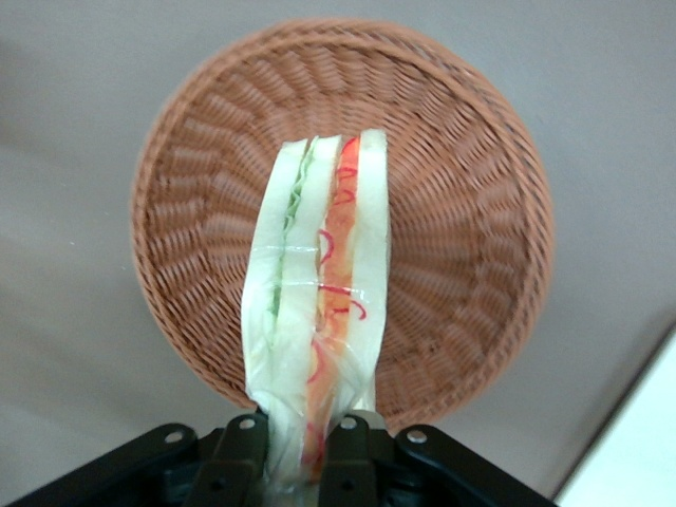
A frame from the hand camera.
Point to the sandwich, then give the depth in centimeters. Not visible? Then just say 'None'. 317,305, 13.7 centimetres
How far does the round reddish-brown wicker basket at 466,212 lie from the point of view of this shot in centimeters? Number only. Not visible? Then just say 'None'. 30.0
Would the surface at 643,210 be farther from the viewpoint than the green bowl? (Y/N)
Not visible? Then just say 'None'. None
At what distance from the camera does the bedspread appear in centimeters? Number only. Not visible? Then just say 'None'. None
